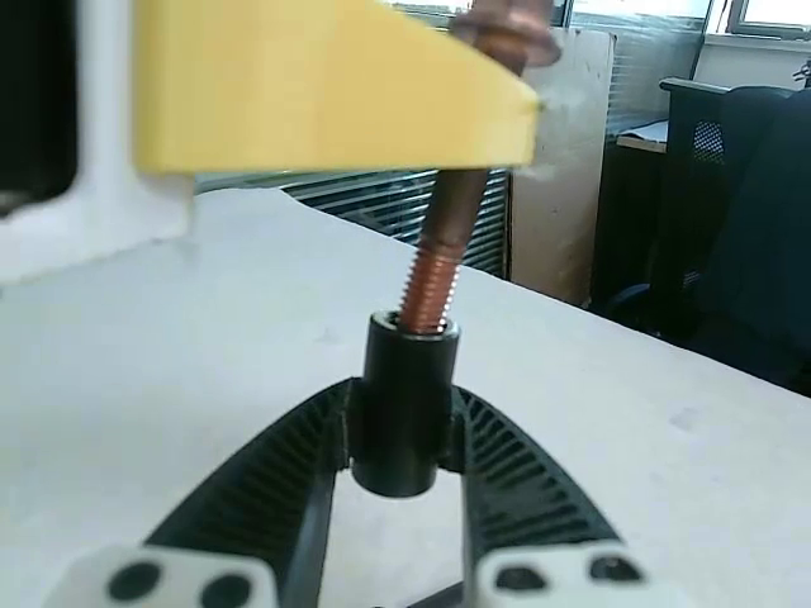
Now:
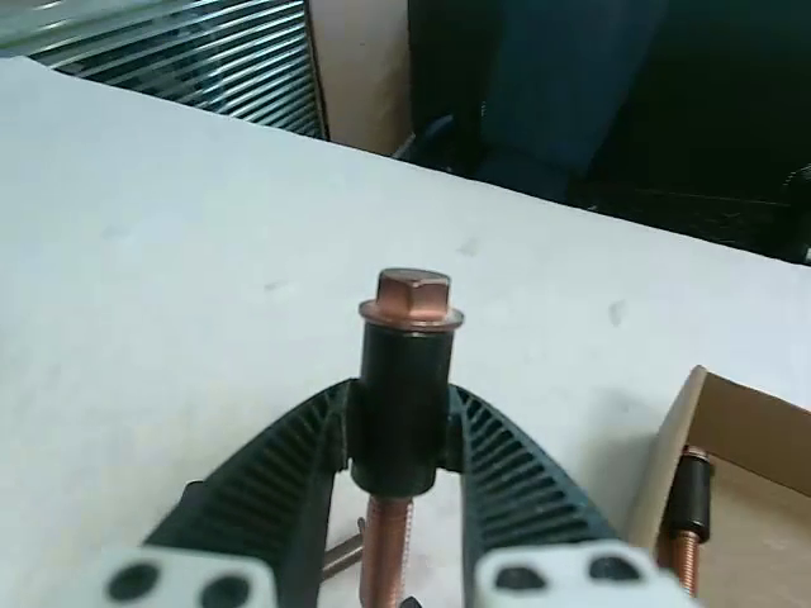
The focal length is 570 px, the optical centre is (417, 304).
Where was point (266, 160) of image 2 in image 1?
[473, 295]
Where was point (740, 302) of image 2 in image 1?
out of view
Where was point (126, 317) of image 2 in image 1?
hidden
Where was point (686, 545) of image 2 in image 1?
out of view
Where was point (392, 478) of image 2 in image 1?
on the gripper
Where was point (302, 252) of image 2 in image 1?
[503, 388]
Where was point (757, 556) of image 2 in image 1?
out of view
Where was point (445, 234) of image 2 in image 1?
[661, 399]
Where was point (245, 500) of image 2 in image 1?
on the gripper
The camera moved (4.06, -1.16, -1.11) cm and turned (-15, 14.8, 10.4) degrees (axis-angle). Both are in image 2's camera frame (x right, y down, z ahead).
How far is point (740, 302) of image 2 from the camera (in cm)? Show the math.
In image 1: out of view, so can't triangulate
Estimated depth: about 40.2 cm
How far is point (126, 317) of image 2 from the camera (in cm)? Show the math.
In image 1: hidden, so can't triangulate
Estimated depth: about 36.6 cm
